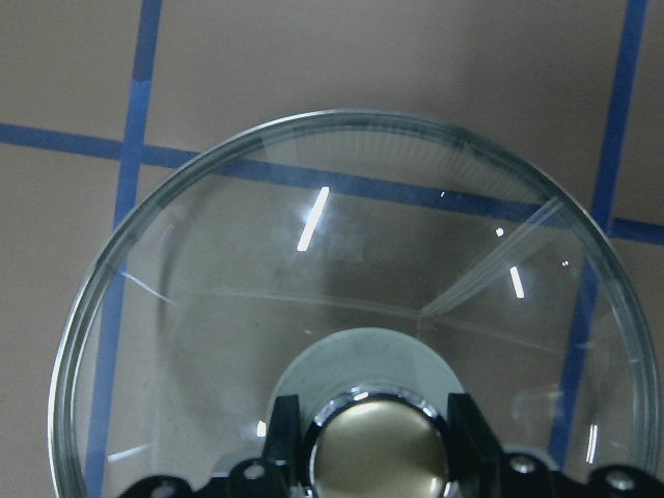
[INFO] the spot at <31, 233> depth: 25.2 cm
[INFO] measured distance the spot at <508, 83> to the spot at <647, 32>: 7.0 cm
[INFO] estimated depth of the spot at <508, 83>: 24.2 cm
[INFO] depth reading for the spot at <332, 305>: 24.6 cm
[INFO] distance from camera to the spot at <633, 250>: 24.5 cm
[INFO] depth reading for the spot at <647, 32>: 23.5 cm
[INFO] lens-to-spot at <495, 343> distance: 24.6 cm
